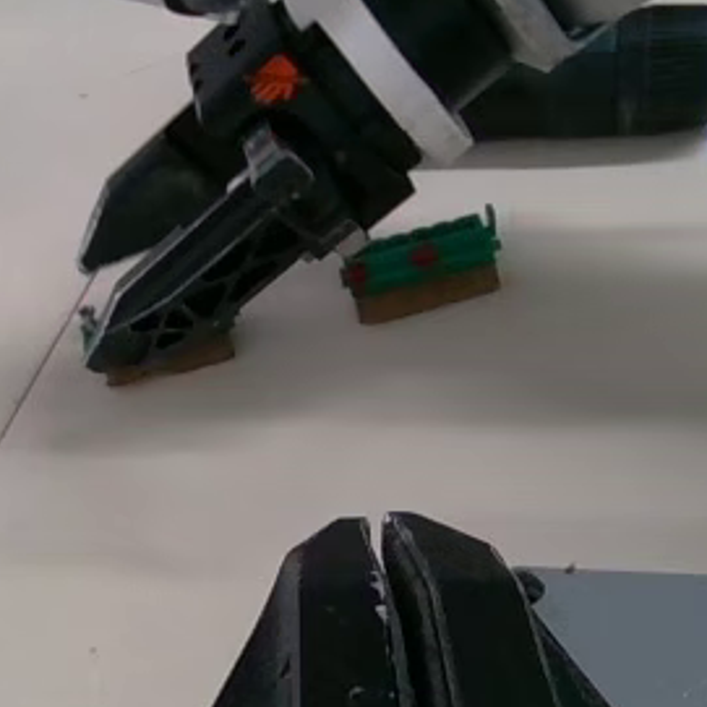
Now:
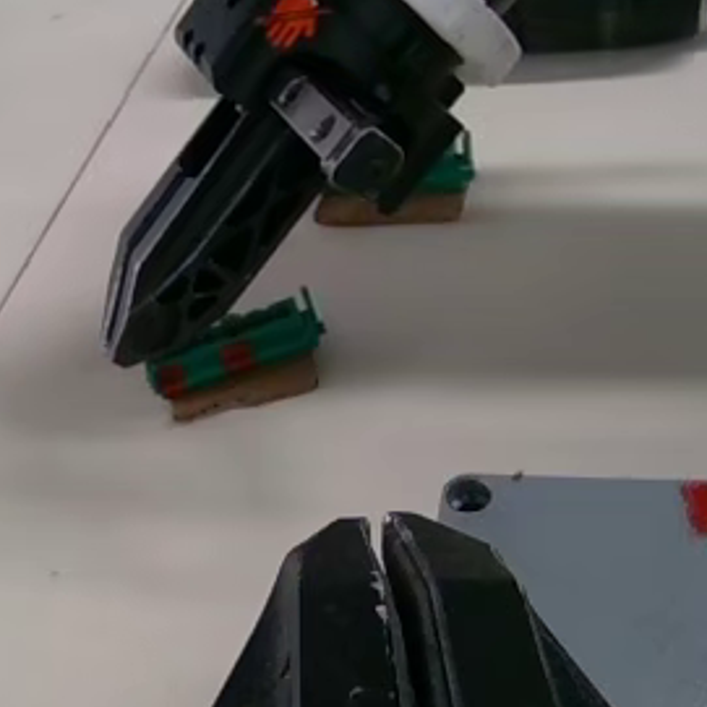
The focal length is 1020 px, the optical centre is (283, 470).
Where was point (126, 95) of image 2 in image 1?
hidden
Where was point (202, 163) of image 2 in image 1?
moved
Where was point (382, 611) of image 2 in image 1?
on the gripper
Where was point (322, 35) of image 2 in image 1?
moved
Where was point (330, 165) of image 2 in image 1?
moved
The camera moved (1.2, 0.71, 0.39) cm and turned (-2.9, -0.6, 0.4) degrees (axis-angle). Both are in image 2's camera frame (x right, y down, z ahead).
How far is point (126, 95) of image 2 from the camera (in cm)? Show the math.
In image 1: hidden, so can't triangulate
Estimated depth ≈ 38.8 cm
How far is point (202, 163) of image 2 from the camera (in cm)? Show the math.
In image 1: it moved, so can't triangulate
Estimated depth ≈ 23.8 cm
